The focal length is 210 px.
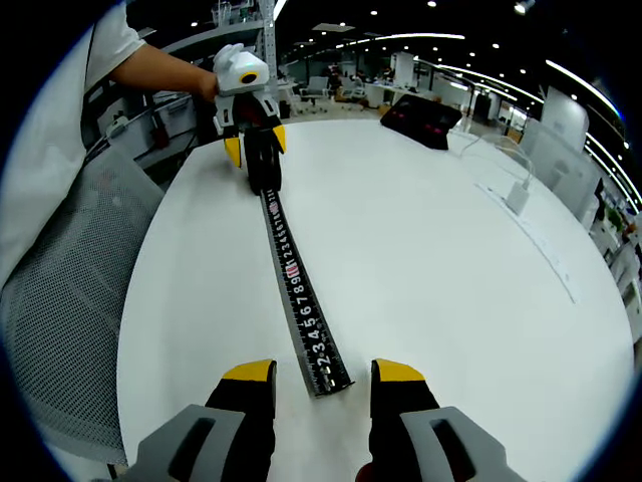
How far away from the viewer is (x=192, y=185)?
0.323 m

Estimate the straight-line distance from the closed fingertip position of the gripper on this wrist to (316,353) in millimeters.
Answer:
11

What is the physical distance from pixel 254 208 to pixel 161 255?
0.447 feet

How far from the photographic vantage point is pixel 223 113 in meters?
0.259

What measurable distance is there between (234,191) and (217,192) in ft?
0.105

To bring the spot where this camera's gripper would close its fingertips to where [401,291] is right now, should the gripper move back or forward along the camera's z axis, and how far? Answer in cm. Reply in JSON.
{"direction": "forward", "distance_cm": 4.5}

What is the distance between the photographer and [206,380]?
0.387 ft

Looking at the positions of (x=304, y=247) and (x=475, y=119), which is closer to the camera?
(x=304, y=247)

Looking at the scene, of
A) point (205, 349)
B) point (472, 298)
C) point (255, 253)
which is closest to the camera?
point (205, 349)

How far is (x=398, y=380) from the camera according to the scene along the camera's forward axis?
79 millimetres

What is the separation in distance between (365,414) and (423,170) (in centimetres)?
37.7

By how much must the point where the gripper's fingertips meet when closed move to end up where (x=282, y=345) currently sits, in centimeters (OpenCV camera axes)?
(-3.4, 0.4, 1.7)

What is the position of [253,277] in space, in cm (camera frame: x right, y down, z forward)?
(-6.4, 2.1, 18.7)

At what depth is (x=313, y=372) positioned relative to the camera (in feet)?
0.402

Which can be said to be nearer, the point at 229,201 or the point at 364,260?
the point at 364,260

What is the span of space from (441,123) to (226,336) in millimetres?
601

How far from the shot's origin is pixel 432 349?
0.133 m

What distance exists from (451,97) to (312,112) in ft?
11.747

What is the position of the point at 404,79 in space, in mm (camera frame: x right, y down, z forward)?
(1996, -4296, 3616)

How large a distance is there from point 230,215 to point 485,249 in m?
0.322

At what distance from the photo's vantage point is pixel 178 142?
0.913 metres

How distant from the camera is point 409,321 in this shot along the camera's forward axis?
0.151 metres

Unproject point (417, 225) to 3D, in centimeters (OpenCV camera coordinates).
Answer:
(11.0, -3.4, 23.0)

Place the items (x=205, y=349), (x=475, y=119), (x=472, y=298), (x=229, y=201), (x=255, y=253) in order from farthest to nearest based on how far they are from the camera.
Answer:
(x=475, y=119)
(x=229, y=201)
(x=255, y=253)
(x=472, y=298)
(x=205, y=349)

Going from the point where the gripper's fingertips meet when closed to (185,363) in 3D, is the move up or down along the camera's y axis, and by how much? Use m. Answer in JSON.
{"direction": "down", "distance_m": 0.023}

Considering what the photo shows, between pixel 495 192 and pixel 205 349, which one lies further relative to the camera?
pixel 495 192

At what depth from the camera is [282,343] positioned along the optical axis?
0.470 feet
